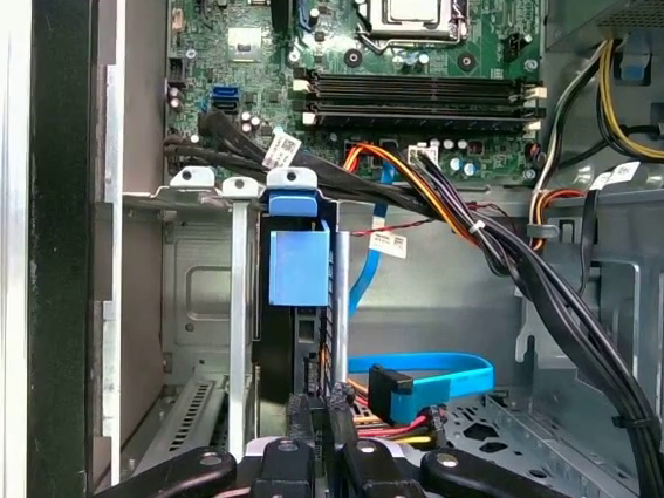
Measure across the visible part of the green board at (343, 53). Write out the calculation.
True size ~ 24.3 cm
Edges: (168, 53), (539, 53)
Apparent size = 539 - 168 = 371 px
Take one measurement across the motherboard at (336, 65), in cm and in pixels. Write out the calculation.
True size ~ 24.0 cm
Edges: (168, 65), (539, 65)
Apparent size = 539 - 168 = 371 px
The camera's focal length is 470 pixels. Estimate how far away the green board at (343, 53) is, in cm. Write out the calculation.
Depth = focal length * true size / apparent size = 470 * 24.3 / 371 = 30.8 cm
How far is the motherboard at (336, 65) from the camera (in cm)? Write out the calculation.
Depth = focal length * true size / apparent size = 470 * 24.0 / 371 = 30.4 cm
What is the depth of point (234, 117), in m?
0.296
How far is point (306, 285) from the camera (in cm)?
16.2
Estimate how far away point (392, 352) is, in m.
0.321
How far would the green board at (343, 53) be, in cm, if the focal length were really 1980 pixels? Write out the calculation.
Depth = focal length * true size / apparent size = 1980 * 24.3 / 371 = 129.7 cm
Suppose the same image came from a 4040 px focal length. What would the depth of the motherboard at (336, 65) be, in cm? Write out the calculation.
Depth = focal length * true size / apparent size = 4040 * 24.0 / 371 = 261.3 cm
